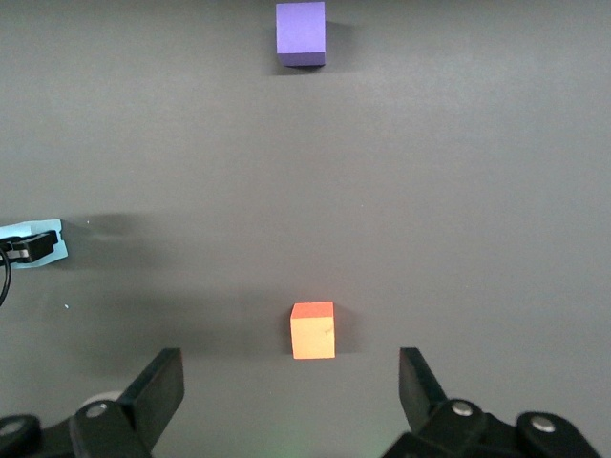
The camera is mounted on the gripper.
Operator: Which is farther from the spot the photo was taken from, the light sky-blue foam-like cube at [46, 226] or the small violet-purple matte cube at [301, 32]?
Robot: the light sky-blue foam-like cube
Operator: Depth estimate for the small orange-red matte cube at [314, 330], please.
Robot: around 53.0 cm
Operator: How far from the camera would you say point [188, 73] is?
Robot: around 53.8 cm
Operator: Camera distance of point [87, 57]?
Robot: around 54.3 cm
Operator: Work out how far point [52, 165] is from the camera's viewpoint.
Robot: around 57.5 cm
